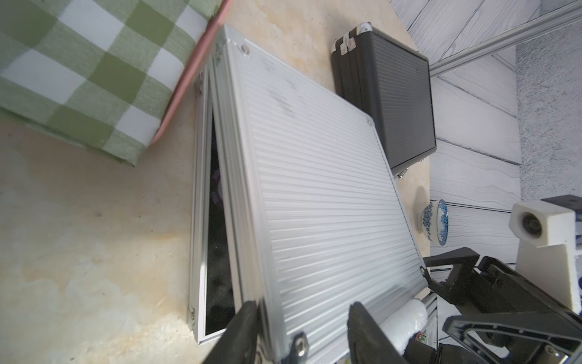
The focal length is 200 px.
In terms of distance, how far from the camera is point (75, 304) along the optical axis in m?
0.129

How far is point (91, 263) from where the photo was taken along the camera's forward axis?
13.4 cm

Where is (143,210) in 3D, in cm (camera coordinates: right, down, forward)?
(-11.7, 1.2, 15.4)

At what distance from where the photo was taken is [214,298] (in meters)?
0.158

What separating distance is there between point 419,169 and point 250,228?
2.069 feet

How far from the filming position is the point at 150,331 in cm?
15.5

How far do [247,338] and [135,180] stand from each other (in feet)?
0.463

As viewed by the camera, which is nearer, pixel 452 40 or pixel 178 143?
pixel 178 143

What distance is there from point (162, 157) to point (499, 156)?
2.661 feet

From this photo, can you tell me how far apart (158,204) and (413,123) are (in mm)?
408

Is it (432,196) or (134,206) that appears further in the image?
(432,196)

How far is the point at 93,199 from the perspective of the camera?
0.444 ft

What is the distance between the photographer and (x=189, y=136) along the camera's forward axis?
0.176m

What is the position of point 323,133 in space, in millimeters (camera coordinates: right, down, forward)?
(22, -47, 173)

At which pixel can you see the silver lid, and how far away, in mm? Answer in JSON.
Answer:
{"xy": [314, 188], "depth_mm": 140}

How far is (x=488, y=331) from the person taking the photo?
16.3 centimetres

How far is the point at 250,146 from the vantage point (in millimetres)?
114

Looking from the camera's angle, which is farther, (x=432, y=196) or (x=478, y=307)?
(x=432, y=196)
